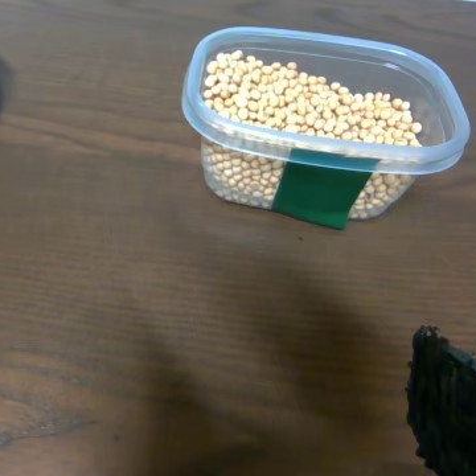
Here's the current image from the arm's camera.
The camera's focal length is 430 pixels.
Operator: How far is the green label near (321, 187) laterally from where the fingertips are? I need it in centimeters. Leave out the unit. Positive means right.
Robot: 7.9
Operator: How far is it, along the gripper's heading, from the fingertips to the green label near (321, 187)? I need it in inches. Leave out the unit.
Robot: 6.5
